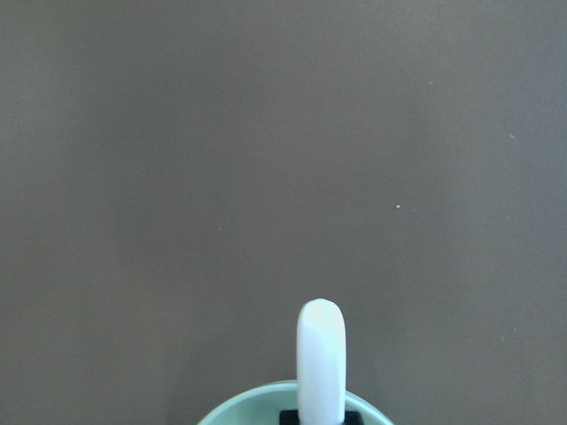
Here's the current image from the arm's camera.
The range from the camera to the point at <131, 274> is 276mm.
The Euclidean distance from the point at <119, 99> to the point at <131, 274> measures 123mm.
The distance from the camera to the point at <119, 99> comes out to 290mm.
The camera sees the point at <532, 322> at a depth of 229mm.
